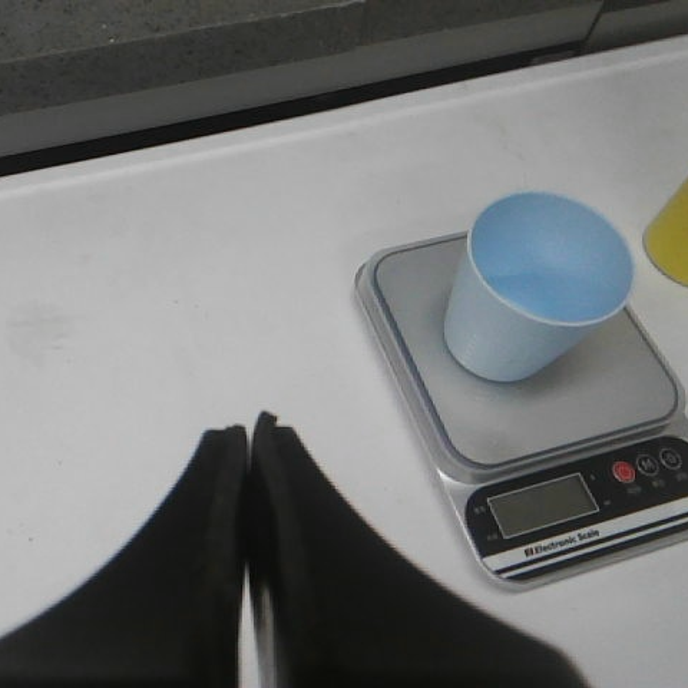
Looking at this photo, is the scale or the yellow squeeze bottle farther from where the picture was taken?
the yellow squeeze bottle
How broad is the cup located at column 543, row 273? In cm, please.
approximately 9.9 cm
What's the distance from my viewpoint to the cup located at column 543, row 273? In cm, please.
approximately 36.3 cm
